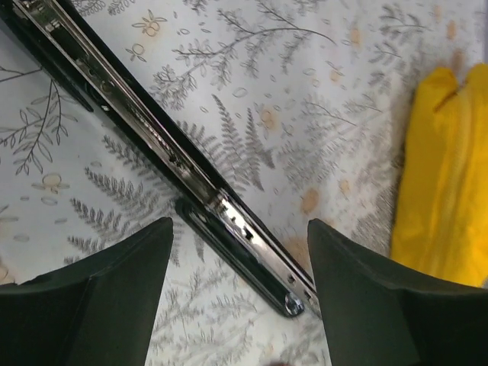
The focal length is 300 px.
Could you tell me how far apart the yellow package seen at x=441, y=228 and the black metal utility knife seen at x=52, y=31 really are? About 33.1cm apart.
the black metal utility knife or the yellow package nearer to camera The black metal utility knife, I think.
